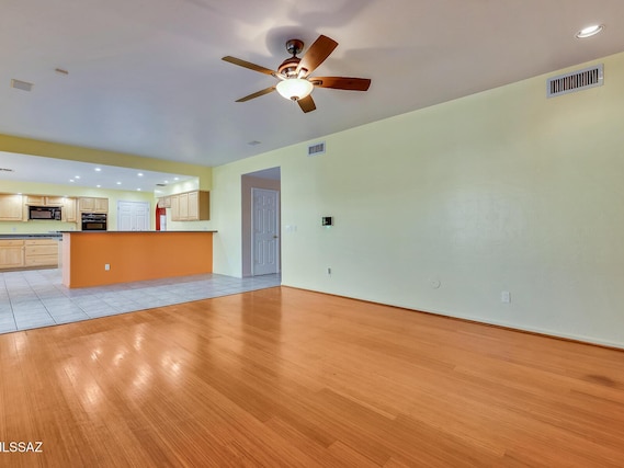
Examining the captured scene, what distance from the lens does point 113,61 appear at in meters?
2.68

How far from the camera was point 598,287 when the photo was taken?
2.99 m

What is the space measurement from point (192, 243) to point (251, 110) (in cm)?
452

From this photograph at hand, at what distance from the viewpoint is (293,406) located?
1916 mm

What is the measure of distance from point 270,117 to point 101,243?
4517 millimetres

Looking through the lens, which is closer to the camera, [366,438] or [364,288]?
[366,438]

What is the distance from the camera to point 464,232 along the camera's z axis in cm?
375

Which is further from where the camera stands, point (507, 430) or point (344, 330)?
point (344, 330)

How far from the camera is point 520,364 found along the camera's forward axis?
257 cm

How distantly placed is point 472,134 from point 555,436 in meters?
3.09

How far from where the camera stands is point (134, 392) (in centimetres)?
201

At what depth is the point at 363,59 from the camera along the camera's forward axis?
282 cm

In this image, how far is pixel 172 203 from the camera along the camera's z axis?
842 cm

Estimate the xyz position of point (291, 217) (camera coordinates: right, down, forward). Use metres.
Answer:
(-0.42, -0.32, 5.79)

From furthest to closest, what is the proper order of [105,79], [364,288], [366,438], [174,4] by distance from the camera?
[364,288] > [105,79] > [174,4] > [366,438]

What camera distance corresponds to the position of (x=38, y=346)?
2716 mm

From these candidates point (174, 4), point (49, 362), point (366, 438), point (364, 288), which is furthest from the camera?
point (364, 288)

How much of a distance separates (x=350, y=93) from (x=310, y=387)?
3098 millimetres

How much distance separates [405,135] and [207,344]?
3.65m

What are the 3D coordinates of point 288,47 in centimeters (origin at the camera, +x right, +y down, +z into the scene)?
(-20, -159, 252)

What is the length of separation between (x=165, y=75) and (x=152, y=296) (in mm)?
3513

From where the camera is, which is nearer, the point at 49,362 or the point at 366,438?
the point at 366,438

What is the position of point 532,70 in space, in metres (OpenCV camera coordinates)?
(2.24, -1.67, 3.13)
